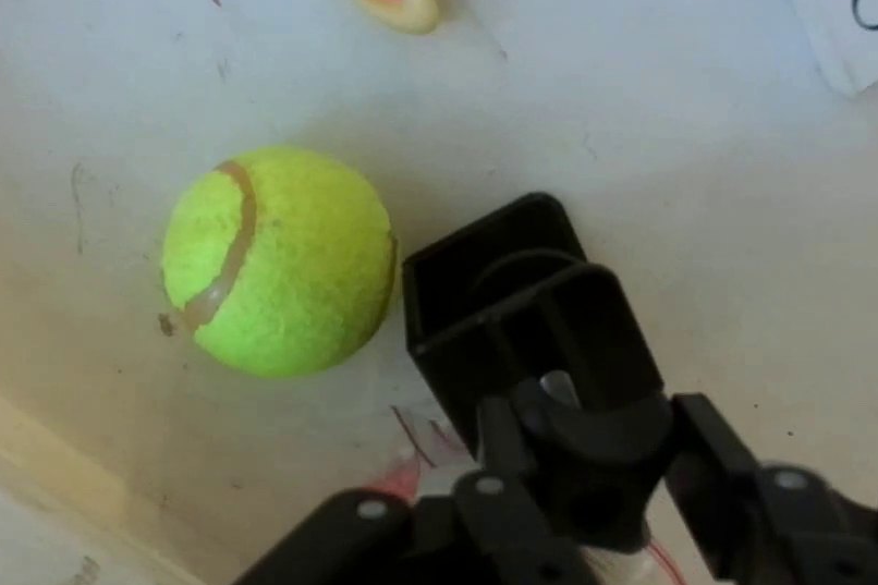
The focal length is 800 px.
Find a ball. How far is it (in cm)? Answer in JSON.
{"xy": [280, 260], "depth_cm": 19.0}
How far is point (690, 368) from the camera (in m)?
0.282
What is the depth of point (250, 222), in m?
0.190
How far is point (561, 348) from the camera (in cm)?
18.4
